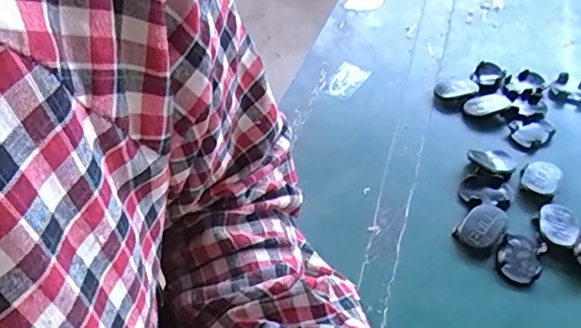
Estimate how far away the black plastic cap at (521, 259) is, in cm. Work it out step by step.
Endpoints: (525, 236), (514, 283)
True span ≈ 3.6 cm
Apparent span = √((525 − 514)² + (283 − 236)²) = 48 px
Focal length ≈ 530 px
Depth = focal length × true span / apparent span = 530 × 3.6 / 48 = 39.8 cm
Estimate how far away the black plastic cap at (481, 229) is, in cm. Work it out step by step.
Endpoints: (499, 208), (467, 246)
True span ≈ 3.8 cm
Apparent span = √((499 − 467)² + (246 − 208)²) = 50 px
Depth = focal length × true span / apparent span = 530 × 3.8 / 50 = 40.3 cm
